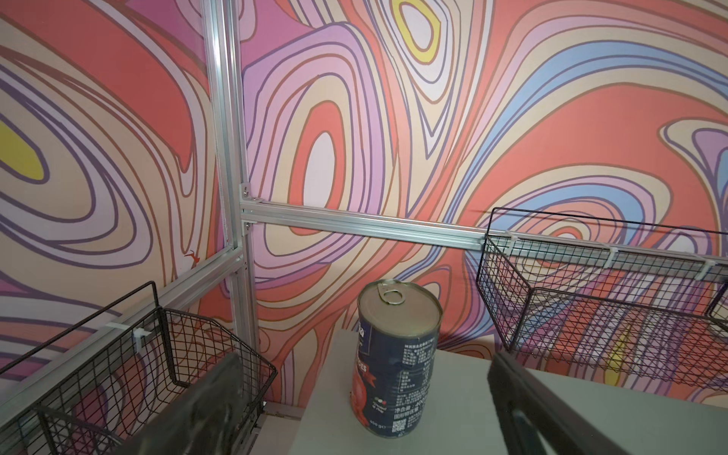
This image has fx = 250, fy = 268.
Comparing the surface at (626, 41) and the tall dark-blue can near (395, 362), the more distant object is the surface at (626, 41).
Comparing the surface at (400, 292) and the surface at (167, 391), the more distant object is the surface at (167, 391).
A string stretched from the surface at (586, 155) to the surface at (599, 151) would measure 1.9 cm.
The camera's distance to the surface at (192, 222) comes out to 39.1 cm.
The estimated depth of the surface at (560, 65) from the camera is 38.0 cm.
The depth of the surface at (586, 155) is 40.9 cm.
